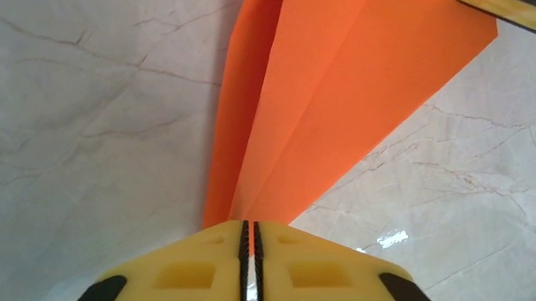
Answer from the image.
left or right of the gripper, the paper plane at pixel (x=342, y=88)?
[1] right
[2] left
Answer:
1
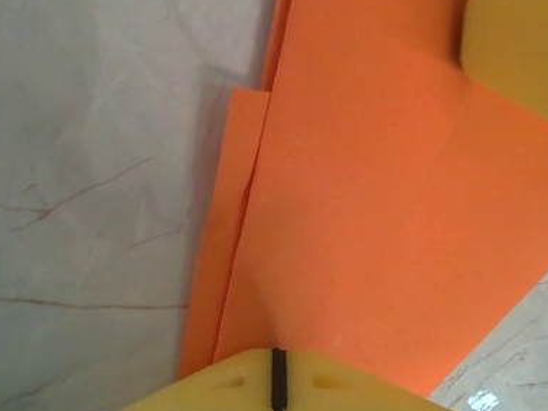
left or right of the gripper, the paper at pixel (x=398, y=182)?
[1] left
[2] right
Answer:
2
